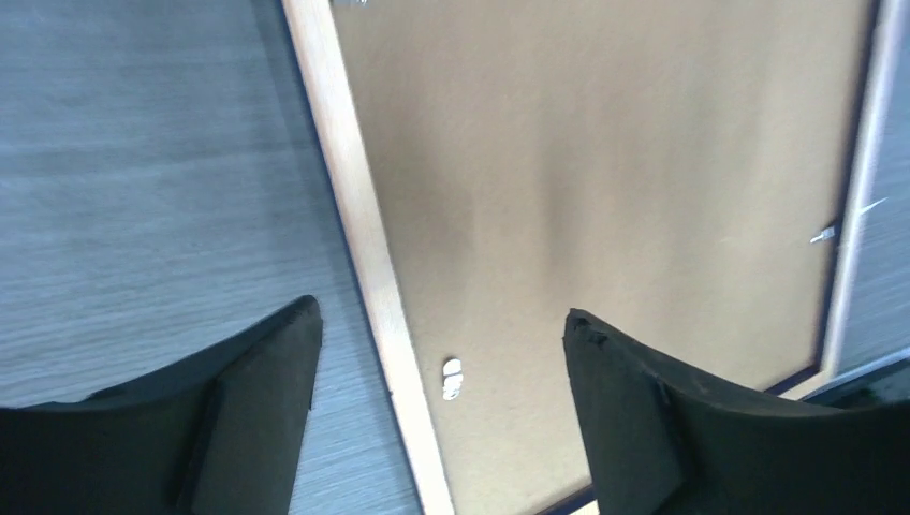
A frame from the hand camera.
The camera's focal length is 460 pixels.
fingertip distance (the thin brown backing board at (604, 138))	13cm
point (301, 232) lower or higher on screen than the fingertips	higher
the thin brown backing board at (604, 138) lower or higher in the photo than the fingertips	higher
